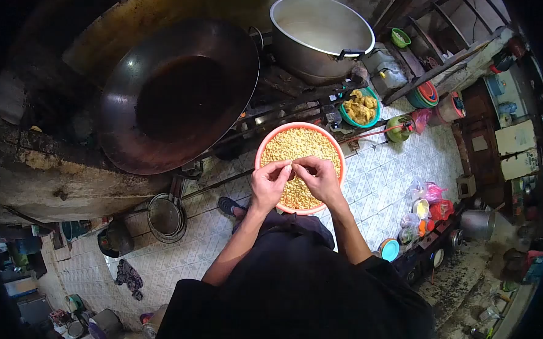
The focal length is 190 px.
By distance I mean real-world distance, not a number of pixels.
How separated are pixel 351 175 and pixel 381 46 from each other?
1373 millimetres

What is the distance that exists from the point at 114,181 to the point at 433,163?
2.944 metres

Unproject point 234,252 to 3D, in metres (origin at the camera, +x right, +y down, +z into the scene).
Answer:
(-0.081, 0.178, 0.375)

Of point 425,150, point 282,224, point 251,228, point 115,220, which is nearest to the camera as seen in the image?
point 251,228

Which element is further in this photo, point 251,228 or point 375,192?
point 375,192

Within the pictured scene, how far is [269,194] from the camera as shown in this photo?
38.5 centimetres

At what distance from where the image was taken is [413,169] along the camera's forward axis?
163.4 cm

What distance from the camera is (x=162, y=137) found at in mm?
847

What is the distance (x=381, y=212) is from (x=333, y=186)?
155.6cm

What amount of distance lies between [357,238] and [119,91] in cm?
131.7

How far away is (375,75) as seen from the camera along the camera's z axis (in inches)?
60.95

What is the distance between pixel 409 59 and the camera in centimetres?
118.5

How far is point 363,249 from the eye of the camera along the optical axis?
374 millimetres

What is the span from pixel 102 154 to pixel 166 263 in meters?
1.197

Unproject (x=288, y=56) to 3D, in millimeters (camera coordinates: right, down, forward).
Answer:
(88, -571, 834)

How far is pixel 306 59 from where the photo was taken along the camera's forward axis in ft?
2.704

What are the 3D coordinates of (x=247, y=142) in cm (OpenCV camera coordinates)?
(-19.6, -22.8, 155.0)

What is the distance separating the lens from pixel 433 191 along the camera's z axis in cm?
144.1

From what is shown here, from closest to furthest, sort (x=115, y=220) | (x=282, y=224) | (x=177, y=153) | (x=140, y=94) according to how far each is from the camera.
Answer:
(x=282, y=224) → (x=177, y=153) → (x=140, y=94) → (x=115, y=220)

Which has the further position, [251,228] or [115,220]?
[115,220]

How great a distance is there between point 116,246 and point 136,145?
1.088 meters

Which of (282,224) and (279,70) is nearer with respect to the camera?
(282,224)

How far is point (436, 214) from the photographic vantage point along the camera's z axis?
1.409 metres
